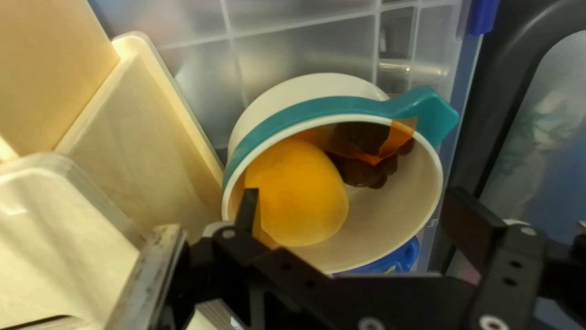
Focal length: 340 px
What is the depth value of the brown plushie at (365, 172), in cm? roughly 21.6 cm
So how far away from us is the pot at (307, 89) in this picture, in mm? roughly 186 mm
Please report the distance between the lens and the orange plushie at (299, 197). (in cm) roughly 18.9 cm
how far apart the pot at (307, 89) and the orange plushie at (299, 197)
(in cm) roughly 6.0 cm
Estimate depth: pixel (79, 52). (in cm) roughly 14.3 cm
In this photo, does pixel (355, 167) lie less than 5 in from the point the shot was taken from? no
